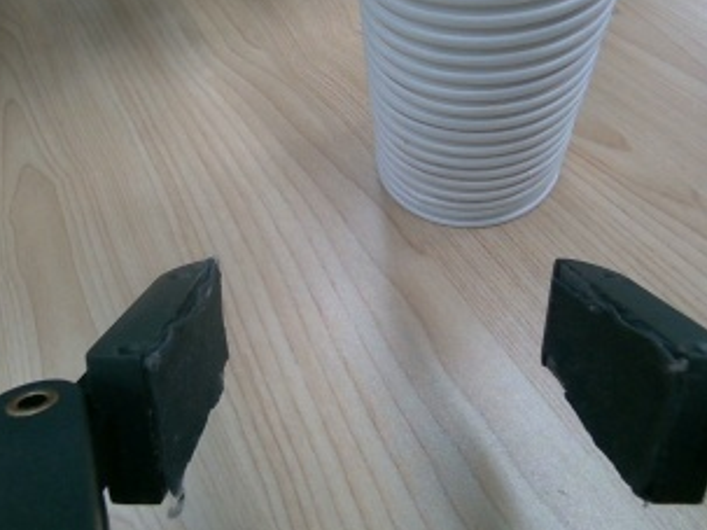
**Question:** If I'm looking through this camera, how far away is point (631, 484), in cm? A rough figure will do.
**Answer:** It's about 8cm away.

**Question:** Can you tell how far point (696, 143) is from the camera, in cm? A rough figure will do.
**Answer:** 20cm, roughly.

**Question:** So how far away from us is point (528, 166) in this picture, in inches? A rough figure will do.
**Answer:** Approximately 7in.

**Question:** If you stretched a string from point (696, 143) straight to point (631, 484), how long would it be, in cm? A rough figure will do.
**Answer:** Roughly 17cm in a straight line.

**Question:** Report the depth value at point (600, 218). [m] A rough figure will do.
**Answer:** Looks like 0.18m.

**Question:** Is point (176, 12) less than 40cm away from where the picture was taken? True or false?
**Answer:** true

